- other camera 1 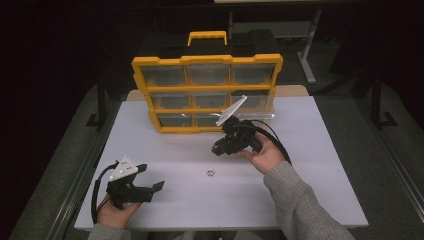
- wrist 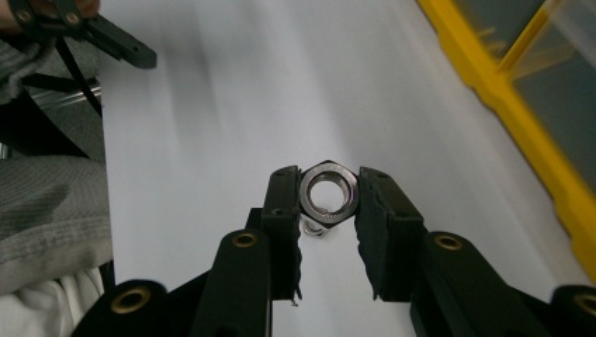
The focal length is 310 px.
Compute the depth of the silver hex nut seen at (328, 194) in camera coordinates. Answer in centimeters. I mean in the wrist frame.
23.9 centimeters

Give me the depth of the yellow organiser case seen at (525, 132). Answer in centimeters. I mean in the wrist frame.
21.4 centimeters

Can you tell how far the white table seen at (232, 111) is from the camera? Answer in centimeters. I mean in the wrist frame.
28.2 centimeters

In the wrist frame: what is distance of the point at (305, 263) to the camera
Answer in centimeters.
22.2 centimeters

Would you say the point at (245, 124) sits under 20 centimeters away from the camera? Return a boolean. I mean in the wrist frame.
False

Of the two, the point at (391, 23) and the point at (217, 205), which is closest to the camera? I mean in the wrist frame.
The point at (217, 205)

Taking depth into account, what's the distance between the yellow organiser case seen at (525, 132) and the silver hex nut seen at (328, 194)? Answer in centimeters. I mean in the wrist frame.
14.6 centimeters

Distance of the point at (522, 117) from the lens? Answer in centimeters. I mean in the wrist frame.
21.7 centimeters

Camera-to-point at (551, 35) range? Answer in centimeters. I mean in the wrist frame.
17.9 centimeters

